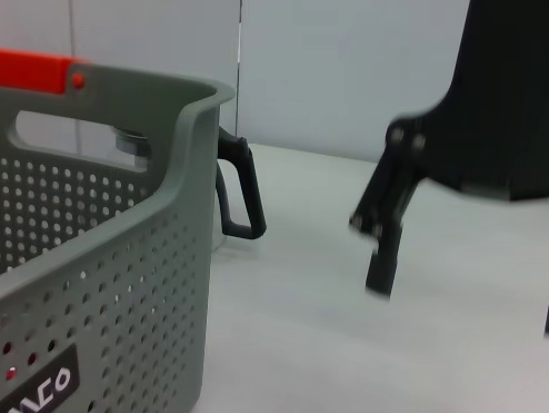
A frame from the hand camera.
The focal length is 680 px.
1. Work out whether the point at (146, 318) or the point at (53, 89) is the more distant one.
the point at (53, 89)
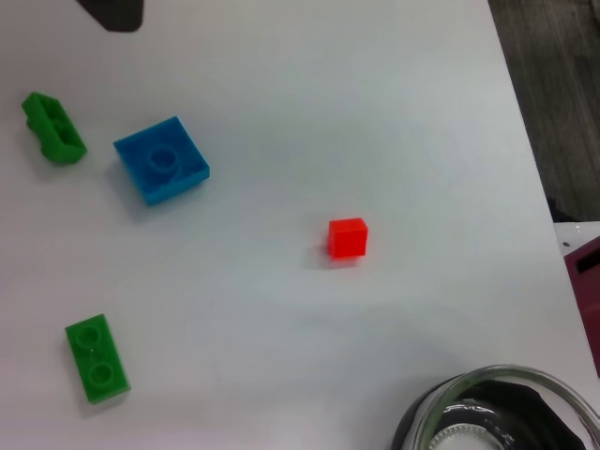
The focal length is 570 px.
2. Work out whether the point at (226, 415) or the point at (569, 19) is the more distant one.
the point at (569, 19)
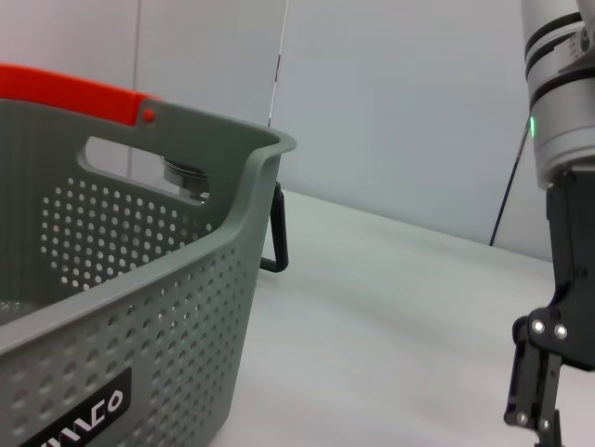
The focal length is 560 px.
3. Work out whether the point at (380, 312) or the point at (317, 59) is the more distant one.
the point at (317, 59)
